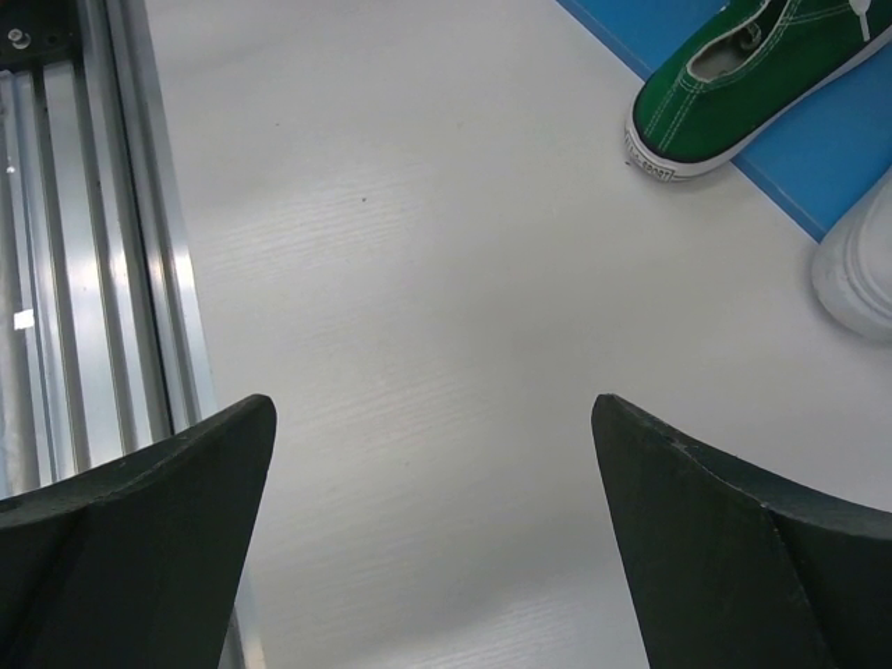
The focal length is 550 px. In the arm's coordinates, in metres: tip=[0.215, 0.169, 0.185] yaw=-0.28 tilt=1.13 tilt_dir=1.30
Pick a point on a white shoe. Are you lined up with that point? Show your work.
White shoe: pixel (853, 261)
Going straight down, the gripper lands at: (441, 451)
Gap right in the picture ~ 0.222 m
Gap up in the picture ~ 0.098 m
Picture right, in the arm's axes = (cos(yaw), sin(yaw)) = (cos(-0.28), sin(-0.28)) = (0.961, -0.276)
Picture up, in the arm's axes = (-sin(yaw), cos(yaw)) = (0.276, 0.961)
Move = gap right * picture right + gap up * picture up = 0.222 * (0.961, -0.276) + 0.098 * (0.276, 0.961) = (0.240, 0.033) m
Goal = tip + move = (0.215, 0.169) + (0.240, 0.033) = (0.455, 0.202) m
Length of the move = sqrt(0.240**2 + 0.033**2) = 0.242 m
Lined up (within 0.02 m)? 0.242 >= 0.02, so no
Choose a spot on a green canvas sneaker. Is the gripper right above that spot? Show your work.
Green canvas sneaker: pixel (763, 55)
Going straight down, the gripper lands at: (441, 451)
Gap right in the picture ~ 0.176 m
Gap up in the picture ~ 0.210 m
Picture right, in the arm's axes = (cos(yaw), sin(yaw)) = (cos(-0.28), sin(-0.28)) = (0.961, -0.276)
Picture up, in the arm's axes = (-sin(yaw), cos(yaw)) = (0.276, 0.961)
Move = gap right * picture right + gap up * picture up = 0.176 * (0.961, -0.276) + 0.210 * (0.276, 0.961) = (0.227, 0.153) m
Goal = tip + move = (0.215, 0.169) + (0.227, 0.153) = (0.442, 0.322) m
Length of the move = sqrt(0.227**2 + 0.153**2) = 0.274 m
Lined up (within 0.02 m)? 0.274 >= 0.02, so no
